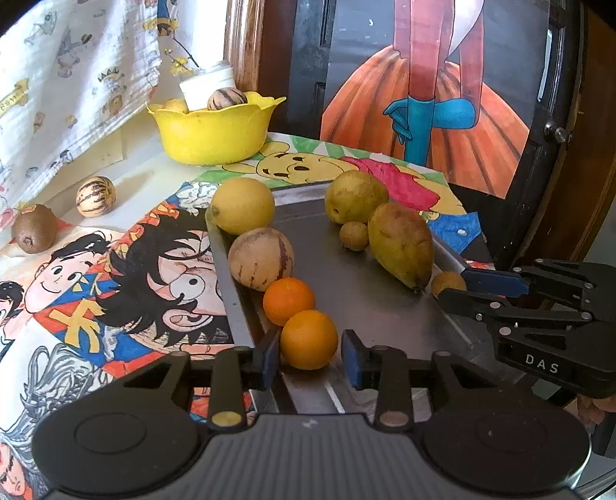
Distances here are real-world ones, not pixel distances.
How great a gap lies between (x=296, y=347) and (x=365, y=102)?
694 mm

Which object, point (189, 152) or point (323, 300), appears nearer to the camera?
point (323, 300)

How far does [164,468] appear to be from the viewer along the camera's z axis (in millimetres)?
40

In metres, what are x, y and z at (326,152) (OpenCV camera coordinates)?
(0.028, -0.206, 0.480)

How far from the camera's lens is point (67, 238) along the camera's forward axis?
0.234m

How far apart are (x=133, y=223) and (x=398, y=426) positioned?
30.9cm

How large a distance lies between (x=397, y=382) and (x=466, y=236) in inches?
10.09

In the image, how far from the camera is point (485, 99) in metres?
0.554

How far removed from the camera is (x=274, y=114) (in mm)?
629

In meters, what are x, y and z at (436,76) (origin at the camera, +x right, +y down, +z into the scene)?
(0.316, -0.483, 0.553)

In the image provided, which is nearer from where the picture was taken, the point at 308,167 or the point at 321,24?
the point at 308,167

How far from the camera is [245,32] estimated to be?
1.275ft

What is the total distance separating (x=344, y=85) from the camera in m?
0.617

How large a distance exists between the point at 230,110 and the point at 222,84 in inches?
2.44

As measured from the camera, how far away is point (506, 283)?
0.176 metres

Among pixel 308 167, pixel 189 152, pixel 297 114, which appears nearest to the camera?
pixel 189 152

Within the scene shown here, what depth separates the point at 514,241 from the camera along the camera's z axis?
79.0 cm

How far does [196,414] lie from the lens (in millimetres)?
129

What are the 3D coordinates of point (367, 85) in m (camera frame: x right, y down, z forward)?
(0.144, -0.461, 0.606)

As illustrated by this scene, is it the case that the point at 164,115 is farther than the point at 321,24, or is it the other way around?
the point at 321,24

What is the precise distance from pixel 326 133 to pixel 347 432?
766 mm

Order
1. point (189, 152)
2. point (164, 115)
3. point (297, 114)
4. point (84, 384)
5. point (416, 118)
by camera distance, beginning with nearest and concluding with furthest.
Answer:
point (84, 384) < point (164, 115) < point (189, 152) < point (416, 118) < point (297, 114)

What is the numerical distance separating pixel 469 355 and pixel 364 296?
0.299 feet
